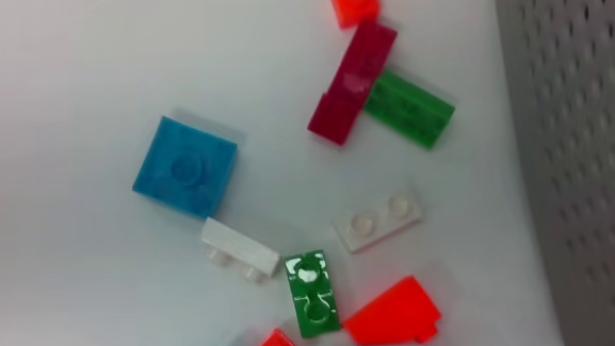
### How wide does the green block seen at (398, 102) measure?
(a) 2.8 centimetres (b) 1.8 centimetres
b

### What's the end-to-end length of the green block seen at (398, 102)?
(a) 3.2 centimetres (b) 17.0 centimetres (c) 5.5 centimetres (d) 9.7 centimetres
a

### What's the z-distance of the green block seen at (398, 102) from the camera?
(a) 25.4 centimetres (b) 58.2 centimetres (c) 88.1 centimetres (d) 38.4 centimetres
a

